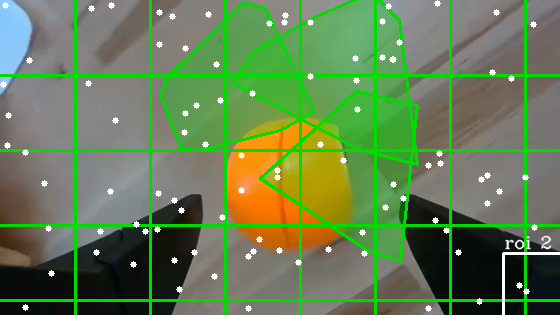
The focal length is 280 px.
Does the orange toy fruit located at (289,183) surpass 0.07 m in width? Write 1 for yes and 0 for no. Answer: 0
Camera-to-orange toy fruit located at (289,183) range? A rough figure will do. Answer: It's roughly 0.10 m from the lens.
